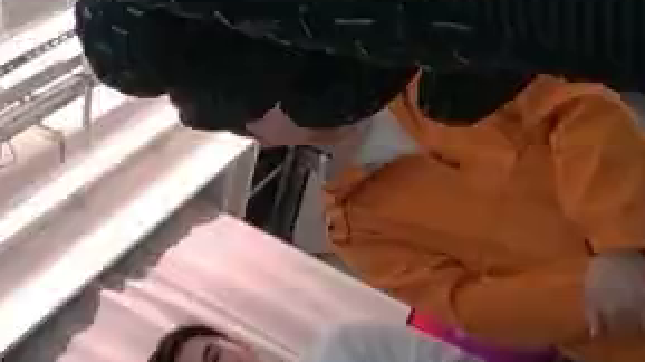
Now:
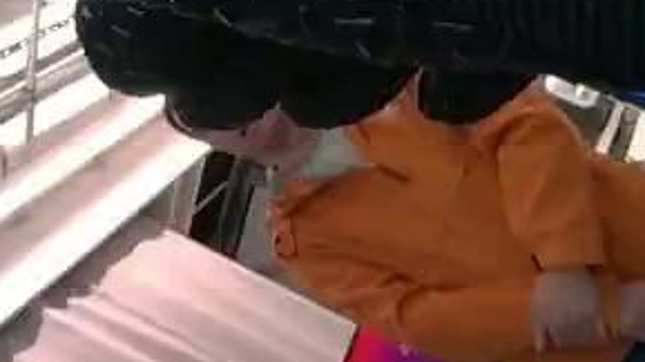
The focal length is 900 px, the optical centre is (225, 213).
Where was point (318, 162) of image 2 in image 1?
[369, 147]
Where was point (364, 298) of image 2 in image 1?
[418, 283]
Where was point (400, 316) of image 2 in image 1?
[453, 300]
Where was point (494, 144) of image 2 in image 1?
[547, 127]
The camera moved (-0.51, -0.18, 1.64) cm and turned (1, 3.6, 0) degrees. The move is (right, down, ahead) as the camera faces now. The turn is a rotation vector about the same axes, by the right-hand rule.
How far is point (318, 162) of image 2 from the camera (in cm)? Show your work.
Same point in image 1: (369, 147)
Lens distortion: small
Without the rotation = (369, 147) rotated by (-1, -3.6, 0) degrees = (311, 163)
Shift in x = 311 − 318 = -7 px, too small to triangulate
Estimated depth ≈ 119.4 cm
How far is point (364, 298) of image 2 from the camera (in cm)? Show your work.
Same point in image 1: (418, 283)
Lens distortion: small
Without the rotation = (418, 283) rotated by (-1, -3.6, 0) degrees = (360, 298)
Shift in x = 360 − 364 = -4 px, too small to triangulate
Estimated depth ≈ 126.3 cm
